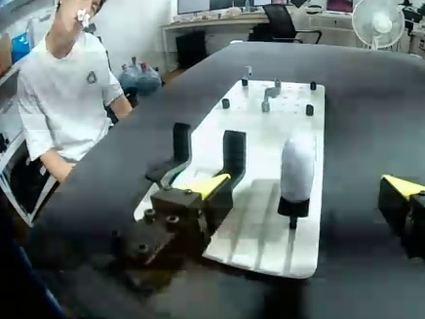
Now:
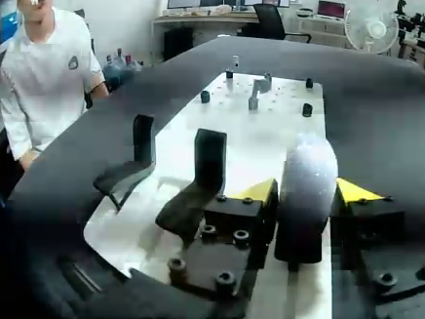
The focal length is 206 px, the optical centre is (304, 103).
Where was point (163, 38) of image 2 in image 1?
[175, 43]
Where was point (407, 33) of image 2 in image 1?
[415, 24]
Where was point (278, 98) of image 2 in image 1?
[286, 100]
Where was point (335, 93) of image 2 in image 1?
[338, 93]
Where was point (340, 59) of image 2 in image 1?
[345, 58]
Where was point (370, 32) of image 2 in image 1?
[377, 27]
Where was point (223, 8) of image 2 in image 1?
[233, 10]
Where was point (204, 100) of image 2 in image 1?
[225, 107]
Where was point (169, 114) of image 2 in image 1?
[196, 120]
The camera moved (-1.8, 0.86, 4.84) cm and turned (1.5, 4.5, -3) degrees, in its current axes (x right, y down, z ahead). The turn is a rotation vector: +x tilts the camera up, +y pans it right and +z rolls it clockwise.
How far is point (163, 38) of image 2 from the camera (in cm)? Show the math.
Match in image 1: (175, 43)
Lens distortion: too large to triangulate
Depth by eye ≈ 237.0 cm
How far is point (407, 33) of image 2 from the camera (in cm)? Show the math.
Match in image 1: (415, 24)
Lens distortion: too large to triangulate
Depth by eye ≈ 162.6 cm
